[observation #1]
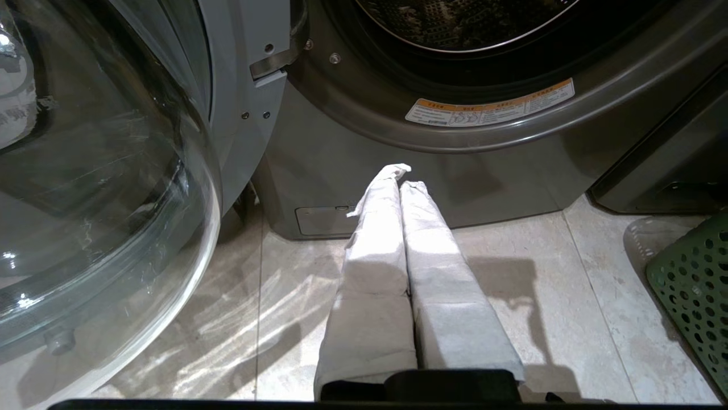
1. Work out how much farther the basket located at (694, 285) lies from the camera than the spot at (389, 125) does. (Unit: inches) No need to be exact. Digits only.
5
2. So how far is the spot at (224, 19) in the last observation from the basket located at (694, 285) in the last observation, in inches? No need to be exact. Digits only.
32
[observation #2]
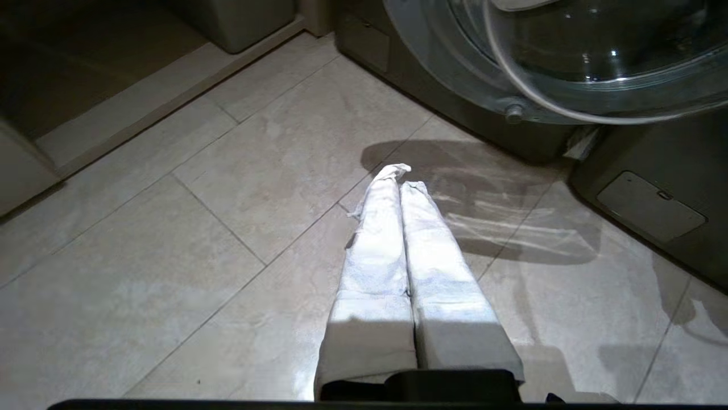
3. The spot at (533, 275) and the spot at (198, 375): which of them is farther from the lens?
spot at (533, 275)
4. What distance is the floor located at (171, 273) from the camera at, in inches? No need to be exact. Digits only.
28
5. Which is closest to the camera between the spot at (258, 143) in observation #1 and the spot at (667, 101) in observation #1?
spot at (258, 143) in observation #1
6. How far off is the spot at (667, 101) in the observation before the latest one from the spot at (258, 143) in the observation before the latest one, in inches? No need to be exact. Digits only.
22
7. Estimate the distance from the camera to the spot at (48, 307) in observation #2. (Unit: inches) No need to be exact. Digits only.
27
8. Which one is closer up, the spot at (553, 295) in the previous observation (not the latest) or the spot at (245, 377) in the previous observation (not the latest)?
spot at (245, 377) in the previous observation (not the latest)
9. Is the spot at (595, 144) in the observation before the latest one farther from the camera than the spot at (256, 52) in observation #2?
nope
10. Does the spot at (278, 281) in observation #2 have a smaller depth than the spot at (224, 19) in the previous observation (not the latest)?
nope
